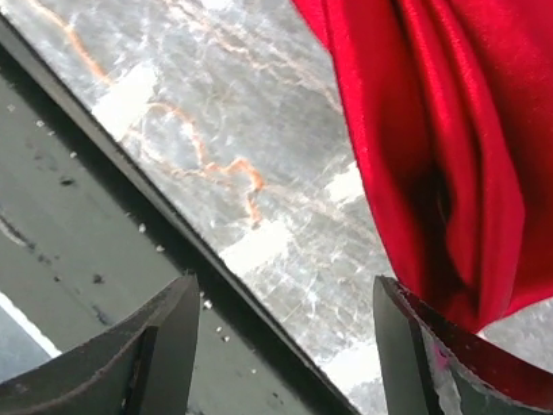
What's the distance from my viewpoint to the surface at (188,318)?

13.1 cm.

If you stretched a string from the surface at (453,235) straight to the surface at (413,25), how long would it be?

5.5 cm.

Estimate depth: the surface at (233,127).

18.9 cm.

Camera distance of the surface at (207,45)?

17.8 cm.

Looking at this photo, what's the depth of the surface at (330,100)?

16.9 cm.

Work out how far the surface at (453,235) is from the camera's viewpoint.

13.9 cm.

Where along the depth axis is the surface at (413,25), counting from the camera?

12.9 cm.

